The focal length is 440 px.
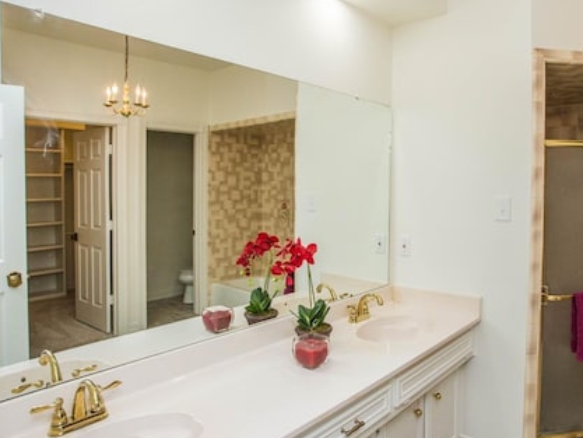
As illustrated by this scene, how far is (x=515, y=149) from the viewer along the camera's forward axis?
2062 millimetres

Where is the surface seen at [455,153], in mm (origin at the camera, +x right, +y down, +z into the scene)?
(886, -355, 2291)

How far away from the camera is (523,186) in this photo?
204cm

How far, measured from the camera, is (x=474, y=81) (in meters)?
2.19

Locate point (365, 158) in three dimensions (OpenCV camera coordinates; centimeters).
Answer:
(43, -35, 251)

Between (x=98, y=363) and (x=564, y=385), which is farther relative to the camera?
(x=564, y=385)

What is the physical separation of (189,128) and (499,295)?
5.50 feet

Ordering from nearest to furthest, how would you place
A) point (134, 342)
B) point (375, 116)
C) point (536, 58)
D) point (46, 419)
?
point (46, 419)
point (134, 342)
point (536, 58)
point (375, 116)

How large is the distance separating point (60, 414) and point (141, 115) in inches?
36.3

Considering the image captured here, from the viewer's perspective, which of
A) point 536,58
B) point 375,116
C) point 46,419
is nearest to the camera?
point 46,419

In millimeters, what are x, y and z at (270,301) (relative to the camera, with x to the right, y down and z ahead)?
(-80, 346, 1904)

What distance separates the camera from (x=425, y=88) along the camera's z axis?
94.5 inches

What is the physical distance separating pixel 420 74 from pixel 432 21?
0.95ft

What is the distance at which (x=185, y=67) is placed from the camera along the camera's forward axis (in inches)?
64.4

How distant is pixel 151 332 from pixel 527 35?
6.85 ft

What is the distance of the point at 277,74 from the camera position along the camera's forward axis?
1935 millimetres

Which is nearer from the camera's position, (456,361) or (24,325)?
(24,325)

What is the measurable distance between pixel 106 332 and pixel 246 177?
0.78m

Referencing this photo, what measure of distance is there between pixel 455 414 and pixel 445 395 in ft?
0.65

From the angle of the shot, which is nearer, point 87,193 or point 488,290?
point 87,193

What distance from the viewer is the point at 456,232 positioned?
2.30 metres

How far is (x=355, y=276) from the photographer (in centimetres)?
248

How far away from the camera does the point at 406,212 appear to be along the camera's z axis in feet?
8.29
